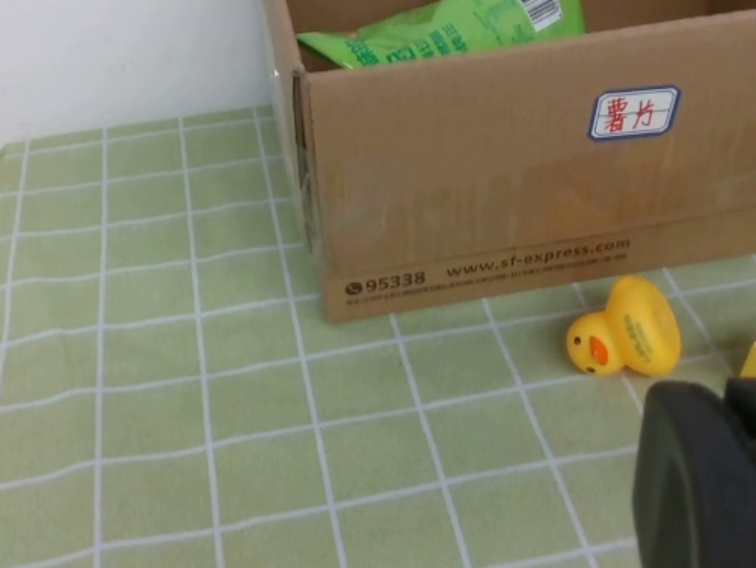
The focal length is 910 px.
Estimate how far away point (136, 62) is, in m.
0.598
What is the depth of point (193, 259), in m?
0.515
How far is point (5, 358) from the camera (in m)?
0.461
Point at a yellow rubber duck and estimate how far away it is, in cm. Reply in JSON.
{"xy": [634, 333], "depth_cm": 41.6}
